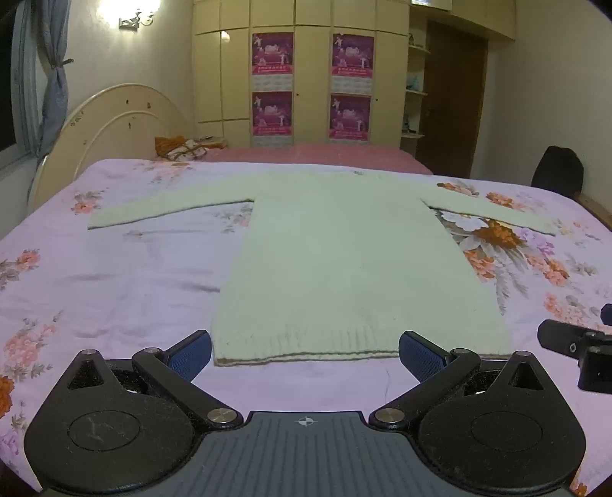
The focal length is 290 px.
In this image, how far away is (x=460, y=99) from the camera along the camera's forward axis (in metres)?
2.636

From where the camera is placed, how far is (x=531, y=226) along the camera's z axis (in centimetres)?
52.8

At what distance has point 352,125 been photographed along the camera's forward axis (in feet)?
8.363

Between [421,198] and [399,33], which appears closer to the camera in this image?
[421,198]

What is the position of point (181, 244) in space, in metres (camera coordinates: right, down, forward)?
(-0.201, -0.035, 0.429)

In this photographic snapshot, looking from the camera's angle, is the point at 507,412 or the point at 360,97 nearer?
the point at 507,412

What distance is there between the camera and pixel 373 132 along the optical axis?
258.3 cm

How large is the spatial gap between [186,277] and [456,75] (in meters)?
3.621

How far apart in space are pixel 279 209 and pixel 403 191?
314 millimetres

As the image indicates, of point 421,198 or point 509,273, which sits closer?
point 509,273

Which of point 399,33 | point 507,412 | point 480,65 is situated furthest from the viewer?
point 480,65

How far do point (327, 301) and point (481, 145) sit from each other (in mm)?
3792

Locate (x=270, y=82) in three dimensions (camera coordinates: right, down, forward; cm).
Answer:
(-34.3, -173.5, 229.2)

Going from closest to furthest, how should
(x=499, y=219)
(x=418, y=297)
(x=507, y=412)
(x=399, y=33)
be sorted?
(x=507, y=412), (x=418, y=297), (x=499, y=219), (x=399, y=33)

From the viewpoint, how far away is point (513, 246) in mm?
455

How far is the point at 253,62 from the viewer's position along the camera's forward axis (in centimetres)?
216.4

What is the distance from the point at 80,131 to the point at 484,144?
4023 mm

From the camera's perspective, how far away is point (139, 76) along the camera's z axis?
139.7 cm

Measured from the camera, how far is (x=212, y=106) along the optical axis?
2.403 m

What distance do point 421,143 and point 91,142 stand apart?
3271 millimetres

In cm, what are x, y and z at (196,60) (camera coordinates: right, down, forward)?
(-107.4, -199.8, 210.6)

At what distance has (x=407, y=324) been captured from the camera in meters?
0.303

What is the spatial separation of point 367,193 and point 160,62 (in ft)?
7.053
